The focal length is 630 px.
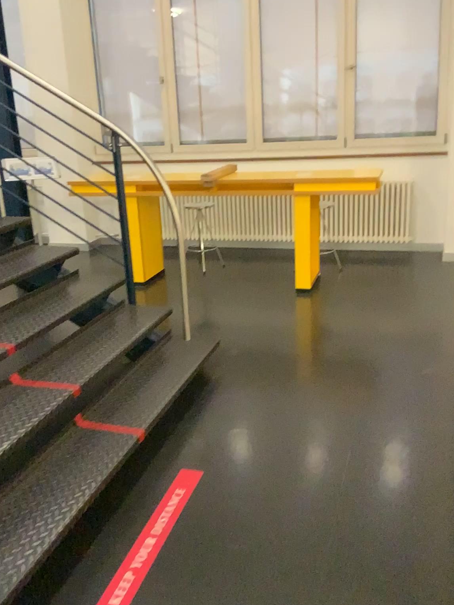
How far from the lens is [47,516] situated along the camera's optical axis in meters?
2.08

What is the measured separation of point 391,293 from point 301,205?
3.07ft

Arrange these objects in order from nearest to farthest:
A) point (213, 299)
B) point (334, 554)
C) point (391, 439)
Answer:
point (334, 554) < point (391, 439) < point (213, 299)

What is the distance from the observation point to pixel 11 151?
382 cm

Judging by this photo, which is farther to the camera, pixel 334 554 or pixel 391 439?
pixel 391 439

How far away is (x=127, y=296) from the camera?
3.76 m

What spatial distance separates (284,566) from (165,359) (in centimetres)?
150

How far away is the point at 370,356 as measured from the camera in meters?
3.65

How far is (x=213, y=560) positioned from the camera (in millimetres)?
2122

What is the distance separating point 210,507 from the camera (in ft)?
7.87

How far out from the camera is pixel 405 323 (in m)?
4.11

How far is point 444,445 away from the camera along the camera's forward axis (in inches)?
106

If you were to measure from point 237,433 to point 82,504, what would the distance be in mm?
904

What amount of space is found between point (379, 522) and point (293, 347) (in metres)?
1.67

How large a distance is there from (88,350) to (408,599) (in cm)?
180

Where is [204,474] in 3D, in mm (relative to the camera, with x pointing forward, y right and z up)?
(2605, -93, -705)

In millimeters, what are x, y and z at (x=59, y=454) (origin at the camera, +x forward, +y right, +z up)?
(2488, -660, -595)

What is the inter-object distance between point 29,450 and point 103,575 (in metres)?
0.63

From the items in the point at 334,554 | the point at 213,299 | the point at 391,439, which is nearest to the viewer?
the point at 334,554

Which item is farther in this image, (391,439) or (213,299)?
(213,299)

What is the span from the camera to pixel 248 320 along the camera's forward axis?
4282 millimetres

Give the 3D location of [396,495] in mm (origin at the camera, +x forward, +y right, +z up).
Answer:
(2393, 637, -723)
